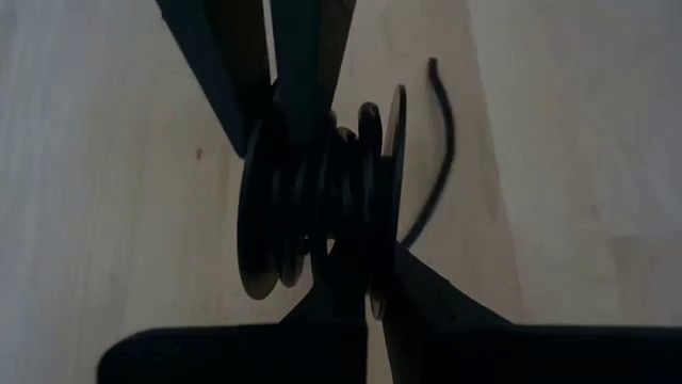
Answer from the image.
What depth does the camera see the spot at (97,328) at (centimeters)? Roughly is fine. 15 centimeters
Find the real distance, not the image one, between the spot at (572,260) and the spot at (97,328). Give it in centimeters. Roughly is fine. 21 centimeters
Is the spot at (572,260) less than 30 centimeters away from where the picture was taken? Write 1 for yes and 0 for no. 1
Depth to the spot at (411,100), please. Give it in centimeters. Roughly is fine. 18 centimeters
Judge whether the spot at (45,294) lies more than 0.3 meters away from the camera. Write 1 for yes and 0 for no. 0
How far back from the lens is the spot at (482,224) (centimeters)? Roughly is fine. 16 centimeters
